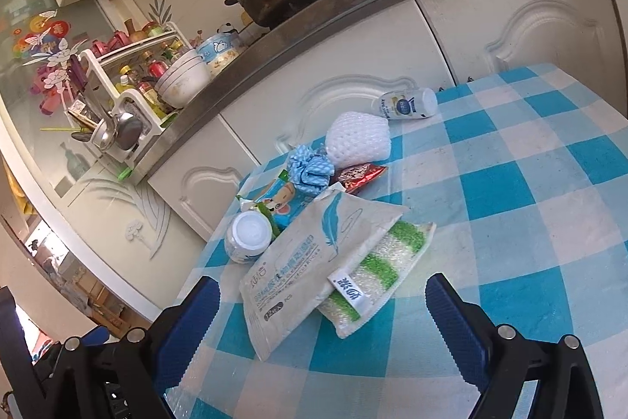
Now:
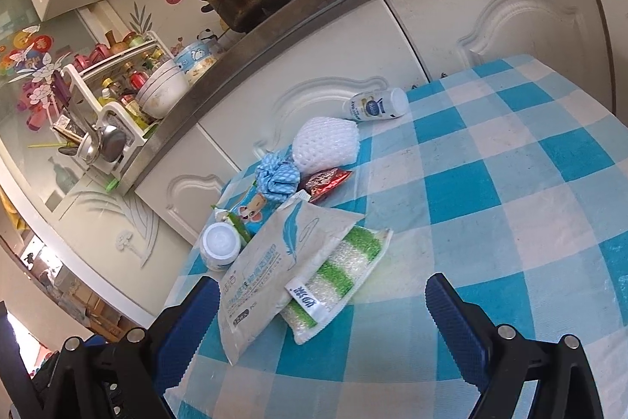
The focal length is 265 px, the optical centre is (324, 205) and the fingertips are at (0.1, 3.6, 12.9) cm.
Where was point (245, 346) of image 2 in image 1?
[278, 341]
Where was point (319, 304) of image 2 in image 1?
[364, 296]
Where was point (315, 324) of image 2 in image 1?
[358, 317]
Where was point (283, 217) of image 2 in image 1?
[321, 207]
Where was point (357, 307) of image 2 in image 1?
[399, 301]
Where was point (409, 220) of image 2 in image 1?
[447, 216]
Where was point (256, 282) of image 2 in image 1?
[290, 273]
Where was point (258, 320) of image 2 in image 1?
[294, 313]
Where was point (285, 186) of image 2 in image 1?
[318, 178]
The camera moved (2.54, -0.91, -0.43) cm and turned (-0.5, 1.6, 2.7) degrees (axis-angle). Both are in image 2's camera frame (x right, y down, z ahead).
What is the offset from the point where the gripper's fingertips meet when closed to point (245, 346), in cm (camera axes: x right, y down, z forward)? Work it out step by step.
Match in image 1: (278, 341)
Lens distortion: too large to triangulate
Estimated depth ≈ 16.0 cm
Right of the camera ≈ -5.6 cm
Down from the camera ≈ 9.9 cm
Offset = (right, down, depth) - fingertips = (-5.6, 9.9, 16.0) - (0.1, 3.6, 12.9) = (-5.7, 6.3, 3.1) cm
Between the fingers? no
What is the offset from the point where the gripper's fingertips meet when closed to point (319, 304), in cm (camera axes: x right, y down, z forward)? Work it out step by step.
Match in image 1: (364, 296)
Lens distortion: small
With the camera's turn undone = (364, 296) rotated by (0.5, -1.6, -2.7) degrees = (361, 291)
Disparity in x = 361 - 319 = 42 px
Pixels from centre = 361 - 324 = 37 px
Depth = (focal length · move right - pixels from centre · move ahead) / disparity = (265 · 2.54 - 37 · (-0.43)) / 42 = (673.1 - (-15.91)) / 42 = 689.01 / 42 = 16.4 cm
Right of the camera ≈ -0.4 cm
Down from the camera ≈ 6.5 cm
Offset = (right, down, depth) - fingertips = (-0.4, 6.5, 16.4) - (0.1, 3.6, 12.9) = (-0.5, 2.9, 3.5) cm
Between the fingers? no
